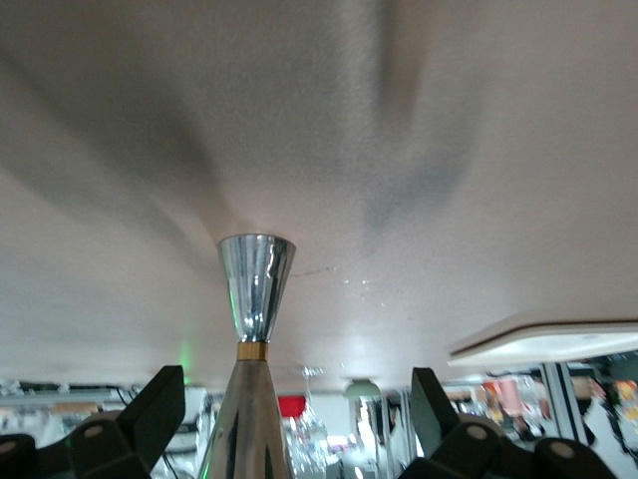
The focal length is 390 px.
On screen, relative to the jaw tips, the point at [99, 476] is lower.
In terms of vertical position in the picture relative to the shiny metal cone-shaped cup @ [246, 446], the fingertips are further up.
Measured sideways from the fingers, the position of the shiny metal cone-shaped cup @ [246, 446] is 2 centimetres to the left.
